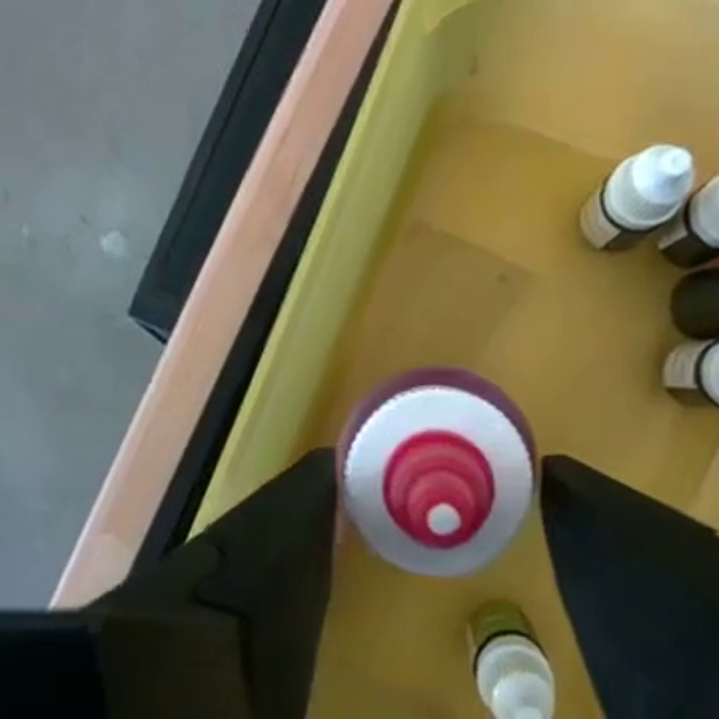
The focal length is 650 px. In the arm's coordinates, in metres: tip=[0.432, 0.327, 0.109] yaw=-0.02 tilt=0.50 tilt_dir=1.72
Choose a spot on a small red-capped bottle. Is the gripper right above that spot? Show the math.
Small red-capped bottle: at (434, 476)
Spot straight below the gripper: (440, 478)
Gap right in the picture ≈ -0.001 m
Gap up in the picture ≈ 0.001 m
Picture right, in the arm's axes = (cos(yaw), sin(yaw)) = (cos(-0.02), sin(-0.02)) = (1.000, -0.020)
Picture up, in the arm's axes = (-sin(yaw), cos(yaw)) = (0.020, 1.000)
Move = gap right * picture right + gap up * picture up = -0.001 * (1.000, -0.020) + 0.001 * (0.020, 1.000) = (-0.001, 0.001) m
New position = tip + move = (0.432, 0.327) + (-0.001, 0.001) = (0.431, 0.328) m
Length of the move = sqrt((-0.001)^2 + 0.001^2) = 0.001 m
Lined up (within 0.02 m)? 0.001 < 0.02, so yes
